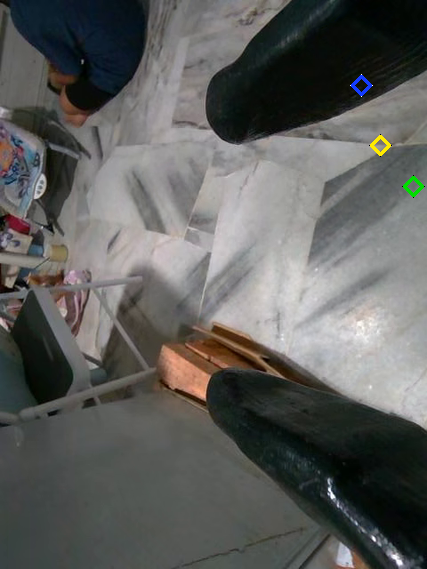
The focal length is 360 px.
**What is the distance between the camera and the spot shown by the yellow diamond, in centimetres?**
79

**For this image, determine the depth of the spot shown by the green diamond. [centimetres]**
74

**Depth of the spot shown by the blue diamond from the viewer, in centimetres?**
8

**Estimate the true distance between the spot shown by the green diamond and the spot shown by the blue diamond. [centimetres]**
79

